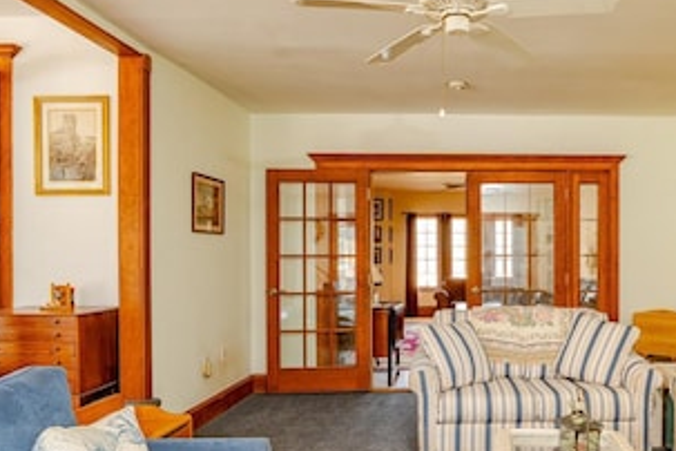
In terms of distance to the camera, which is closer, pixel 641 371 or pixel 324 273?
pixel 641 371

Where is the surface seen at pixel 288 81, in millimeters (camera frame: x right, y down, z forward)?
(-303, -1019, 4779)

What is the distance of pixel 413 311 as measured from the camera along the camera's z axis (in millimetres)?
10777

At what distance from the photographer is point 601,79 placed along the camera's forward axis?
4230mm

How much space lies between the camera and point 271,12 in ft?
11.2

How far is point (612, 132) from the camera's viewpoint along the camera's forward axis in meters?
5.39

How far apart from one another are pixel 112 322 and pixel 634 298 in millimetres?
4146

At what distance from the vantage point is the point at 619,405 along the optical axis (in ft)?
10.8

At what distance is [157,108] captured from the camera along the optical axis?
4.36 m

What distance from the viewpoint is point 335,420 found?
466 centimetres

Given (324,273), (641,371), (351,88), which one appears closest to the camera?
(641,371)

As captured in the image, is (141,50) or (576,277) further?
(576,277)

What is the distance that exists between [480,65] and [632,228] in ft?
7.86

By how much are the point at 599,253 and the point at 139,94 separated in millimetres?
3801

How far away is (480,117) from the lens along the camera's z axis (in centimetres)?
555

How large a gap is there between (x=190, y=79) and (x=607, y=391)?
11.5 ft

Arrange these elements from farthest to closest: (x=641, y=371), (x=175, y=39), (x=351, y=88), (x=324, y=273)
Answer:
1. (x=324, y=273)
2. (x=351, y=88)
3. (x=175, y=39)
4. (x=641, y=371)

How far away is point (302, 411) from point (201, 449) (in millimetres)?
2919

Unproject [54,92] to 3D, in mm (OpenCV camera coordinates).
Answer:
(-1634, -781, 4332)

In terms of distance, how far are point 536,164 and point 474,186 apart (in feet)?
1.94

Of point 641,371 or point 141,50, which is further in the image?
point 141,50

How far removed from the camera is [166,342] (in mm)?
4336

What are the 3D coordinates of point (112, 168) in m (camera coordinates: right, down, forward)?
(-1.29, -0.33, 4.21)
